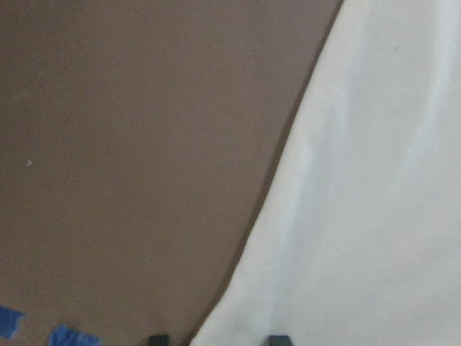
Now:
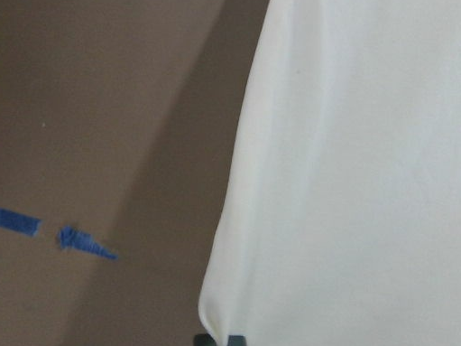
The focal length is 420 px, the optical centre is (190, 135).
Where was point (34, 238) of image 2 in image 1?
[11, 341]
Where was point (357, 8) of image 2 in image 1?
out of view
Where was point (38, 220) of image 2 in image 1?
[18, 315]
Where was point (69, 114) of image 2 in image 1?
[69, 149]
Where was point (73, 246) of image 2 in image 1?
out of view
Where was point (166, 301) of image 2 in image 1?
out of view
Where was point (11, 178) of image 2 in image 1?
out of view
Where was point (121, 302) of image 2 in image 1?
out of view
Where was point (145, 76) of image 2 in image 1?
[189, 91]
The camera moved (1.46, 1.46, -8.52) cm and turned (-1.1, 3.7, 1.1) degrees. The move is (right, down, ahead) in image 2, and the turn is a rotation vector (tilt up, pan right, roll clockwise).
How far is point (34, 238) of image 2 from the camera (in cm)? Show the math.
In image 1: (11, 341)
Lens distortion: small
Corrected for the turn = (11, 341) rotated by (1.1, -3.7, -1.1) degrees = (-16, 341)
Shift in y = 341 − 238 = 103 px
Pixels from centre = 341 − 135 = 206 px
Depth = (focal length × move down − pixels from centre × move ahead) / shift = (420 × 1.46 − 206 × (-8.52)) / 103 = (613.2 − (-1755.12)) / 103 = 2368.32 / 103 = 23.0 cm
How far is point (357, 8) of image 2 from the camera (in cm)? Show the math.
In image 1: out of view, so can't triangulate
Depth by eye ≈ 24.2 cm
